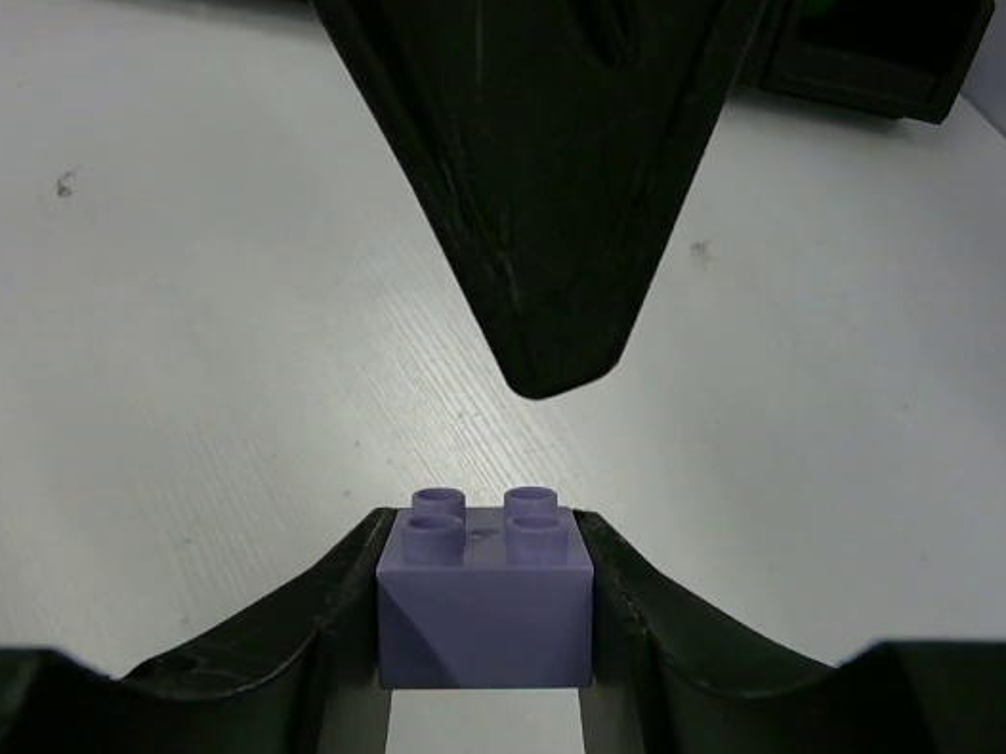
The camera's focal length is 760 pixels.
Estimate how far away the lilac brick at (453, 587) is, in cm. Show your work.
Physical size ≈ 3.0 cm
Edges: (379, 588), (590, 586)
Size in pixels = √((590 - 379)² + (588 - 586)²) = 211 px
Depth = focal length × physical size / size in pixels = 760 × 3.0 / 211 = 10.8 cm
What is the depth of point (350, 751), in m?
0.093
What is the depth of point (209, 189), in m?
0.414
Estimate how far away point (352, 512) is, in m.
0.349
